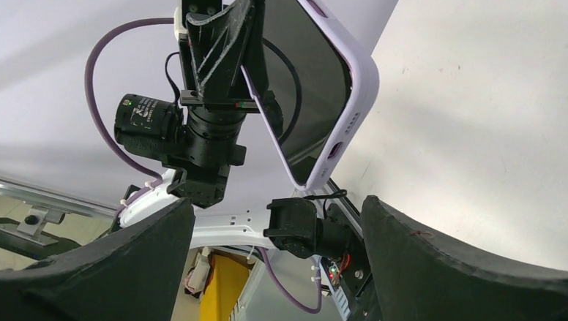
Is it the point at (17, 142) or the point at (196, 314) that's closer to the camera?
The nearer one is the point at (17, 142).
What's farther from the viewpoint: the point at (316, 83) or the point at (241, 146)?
The point at (241, 146) is further away.
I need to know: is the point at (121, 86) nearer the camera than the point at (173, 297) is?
no
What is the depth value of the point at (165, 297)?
About 10.9 cm.
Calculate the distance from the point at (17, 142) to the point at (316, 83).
81.1 cm
